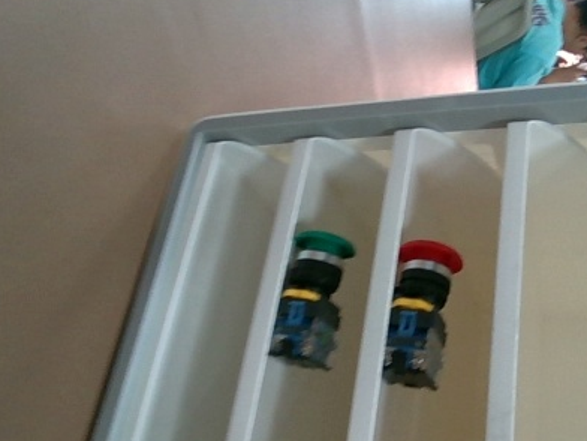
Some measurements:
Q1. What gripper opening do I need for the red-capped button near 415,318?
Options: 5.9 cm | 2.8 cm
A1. 2.8 cm

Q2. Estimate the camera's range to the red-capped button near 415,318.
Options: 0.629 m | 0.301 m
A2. 0.301 m

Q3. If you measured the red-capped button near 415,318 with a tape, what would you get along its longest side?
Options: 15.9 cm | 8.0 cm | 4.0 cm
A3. 8.0 cm

